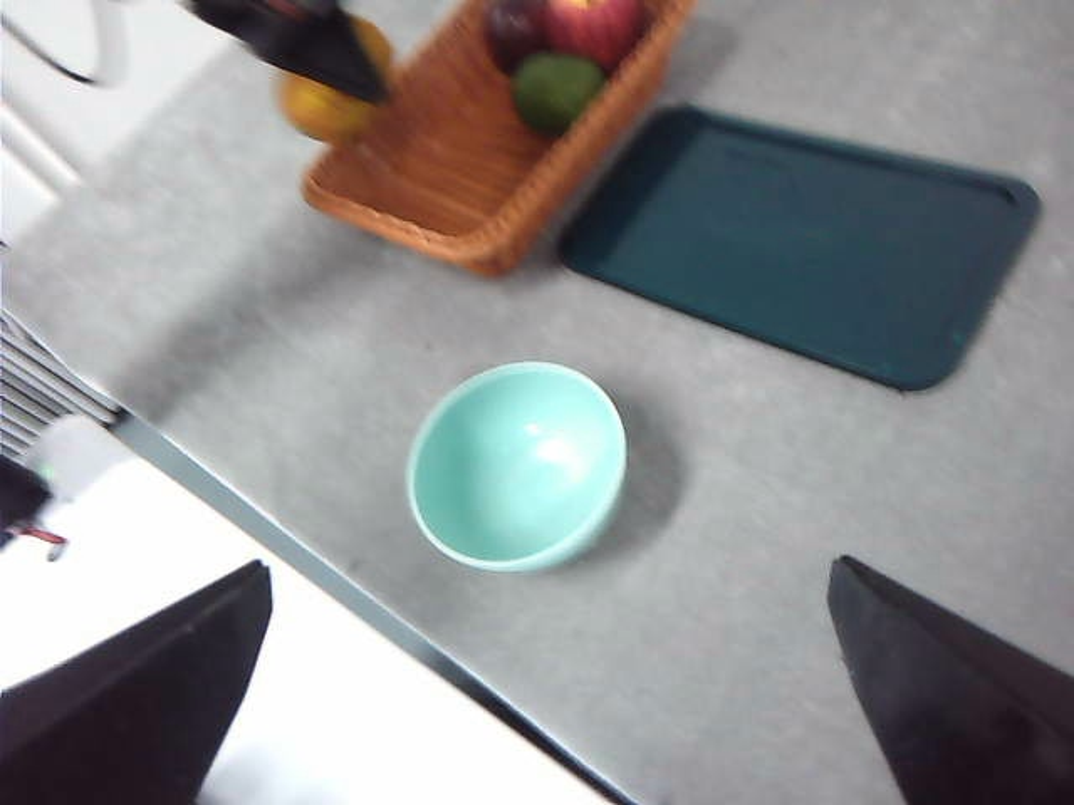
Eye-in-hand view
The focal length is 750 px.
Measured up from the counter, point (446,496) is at 3 cm.
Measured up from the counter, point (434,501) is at 4 cm.
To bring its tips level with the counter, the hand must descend 28 cm.
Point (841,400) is 0 cm above the counter.
